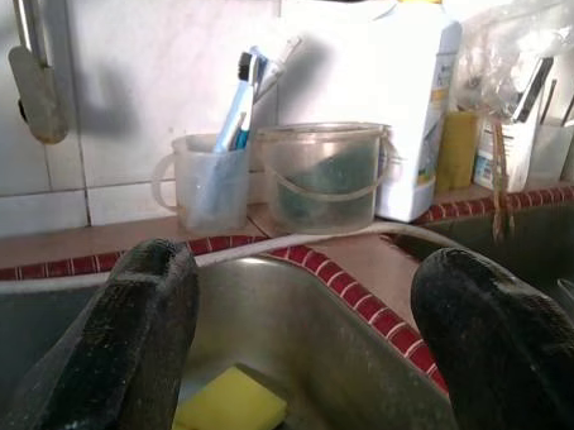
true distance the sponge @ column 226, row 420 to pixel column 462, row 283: 378 mm
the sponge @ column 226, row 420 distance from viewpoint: 422 mm
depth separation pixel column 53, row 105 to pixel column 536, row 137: 263 mm
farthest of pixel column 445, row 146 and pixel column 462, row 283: pixel column 445, row 146
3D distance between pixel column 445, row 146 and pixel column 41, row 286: 447 mm
